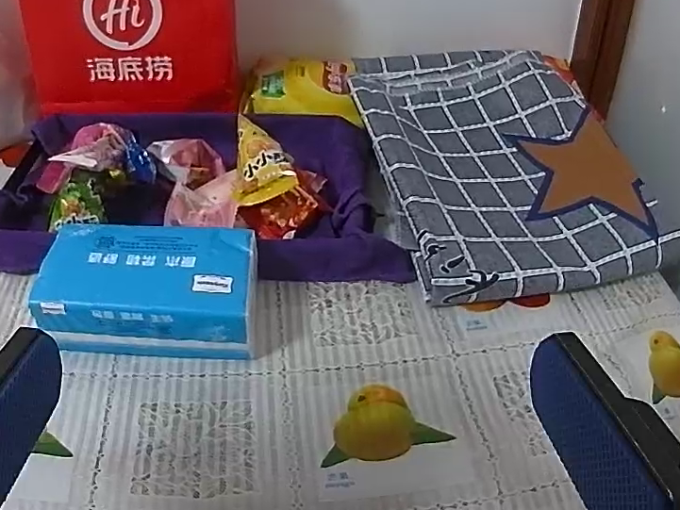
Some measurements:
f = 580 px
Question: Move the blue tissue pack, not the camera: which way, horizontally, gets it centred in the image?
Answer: right

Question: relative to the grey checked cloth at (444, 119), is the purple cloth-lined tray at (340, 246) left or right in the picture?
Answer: left

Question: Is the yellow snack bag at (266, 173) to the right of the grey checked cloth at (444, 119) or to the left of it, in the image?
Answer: left

